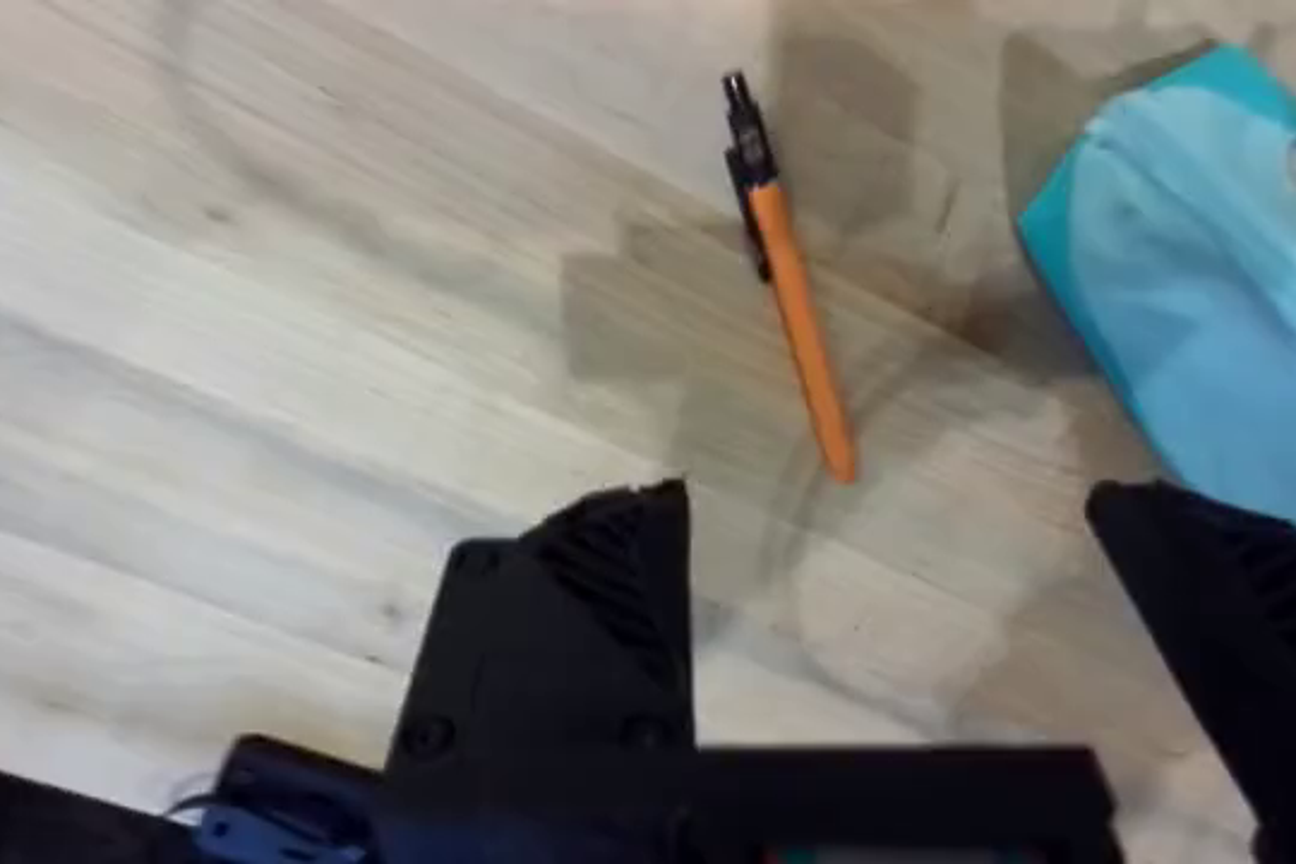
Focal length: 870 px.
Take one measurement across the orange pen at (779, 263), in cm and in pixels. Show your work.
Actual size ≈ 14.3 cm
Edge pixels: (728, 76), (840, 481)
Size in pixels = √((840 − 728)² + (481 − 76)²) = 420 px
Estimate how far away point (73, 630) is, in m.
0.345
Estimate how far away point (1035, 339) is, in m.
0.303
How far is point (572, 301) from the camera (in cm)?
29.1
